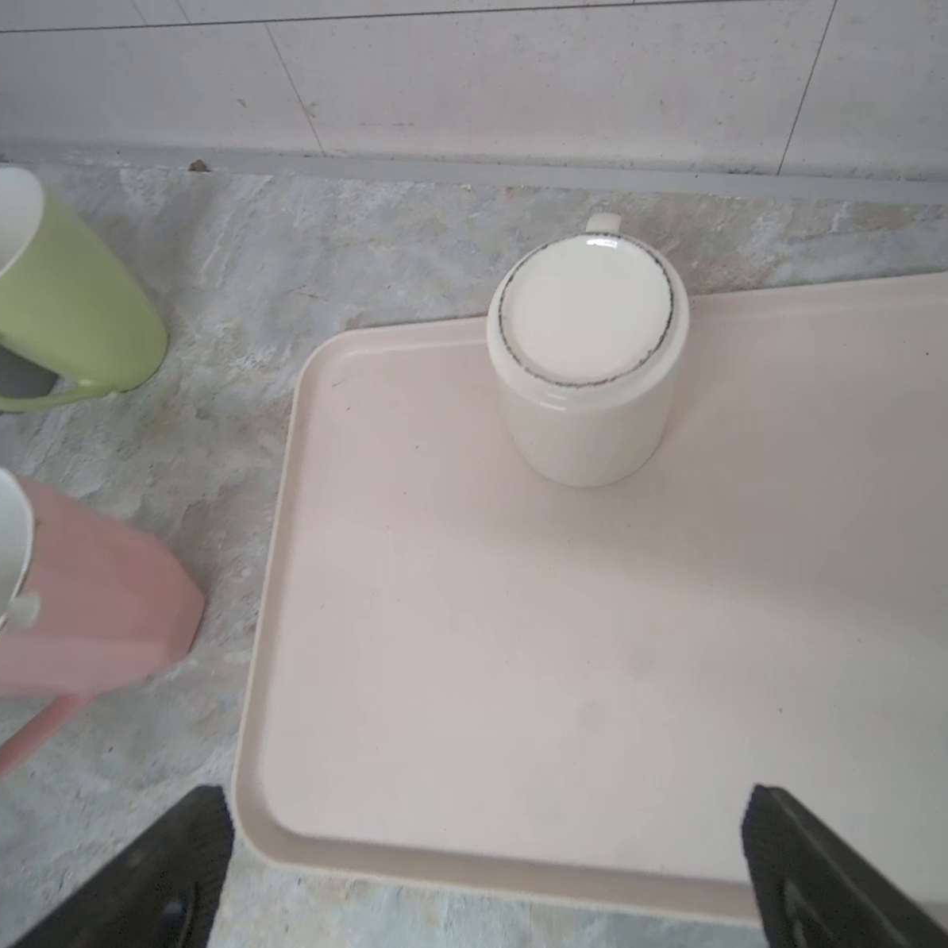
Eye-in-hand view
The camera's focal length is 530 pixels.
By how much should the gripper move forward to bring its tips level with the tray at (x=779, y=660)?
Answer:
12.8 centimeters from the fingertips.
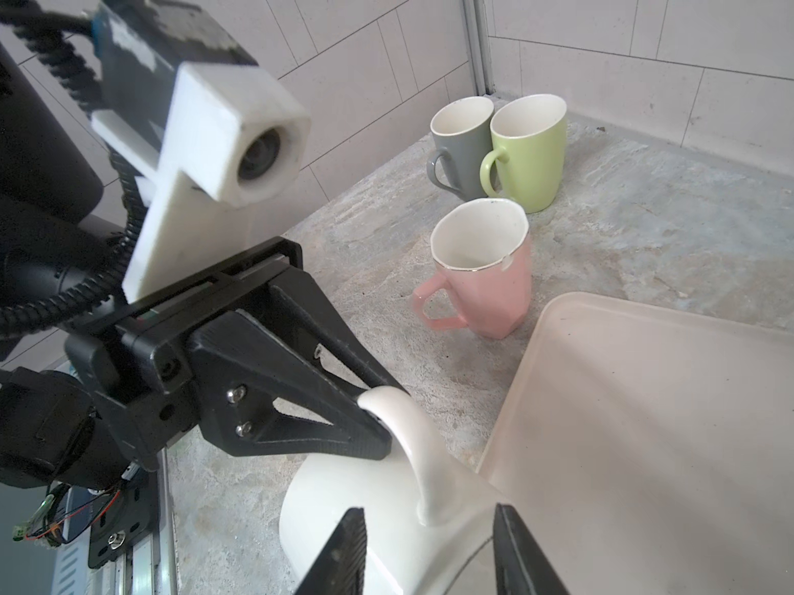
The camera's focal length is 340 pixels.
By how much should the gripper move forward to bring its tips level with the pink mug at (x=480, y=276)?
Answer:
21.0 centimeters from the fingertips.
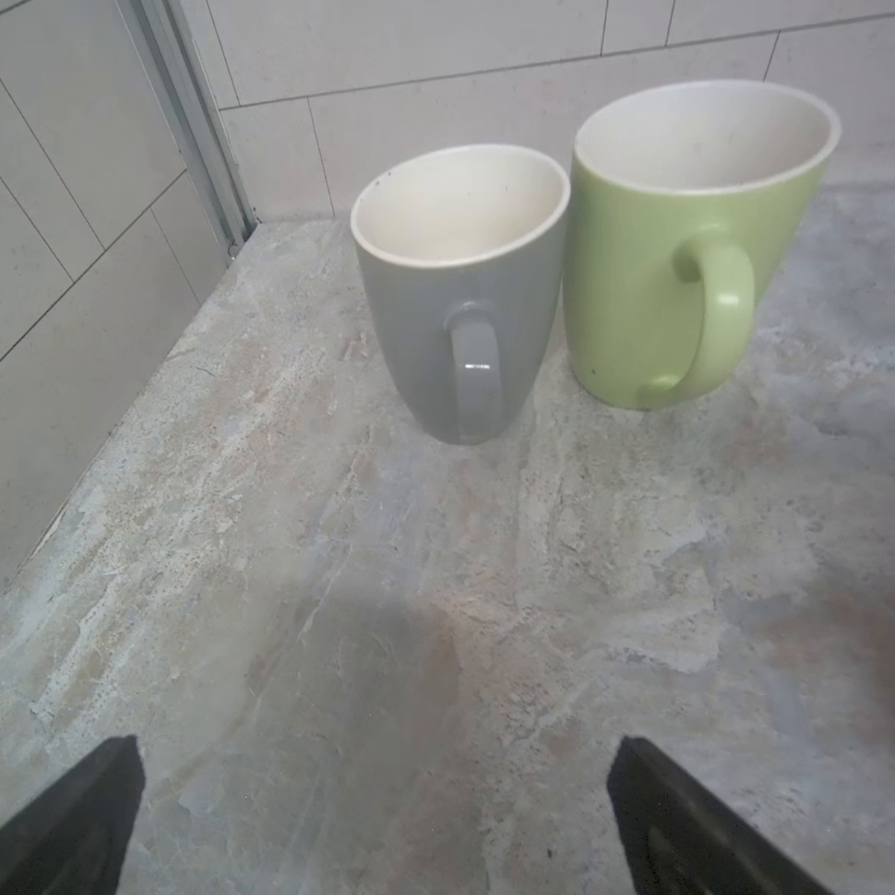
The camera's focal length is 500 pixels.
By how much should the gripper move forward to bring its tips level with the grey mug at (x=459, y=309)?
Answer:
11.5 centimeters from the fingertips.
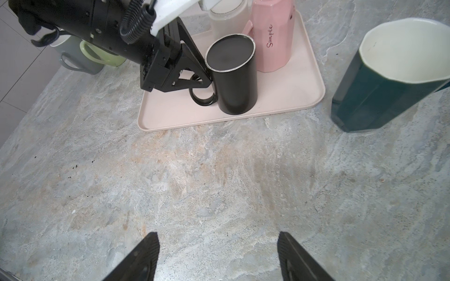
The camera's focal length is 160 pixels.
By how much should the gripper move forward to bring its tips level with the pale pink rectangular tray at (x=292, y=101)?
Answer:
24.0 centimeters from the fingertips.
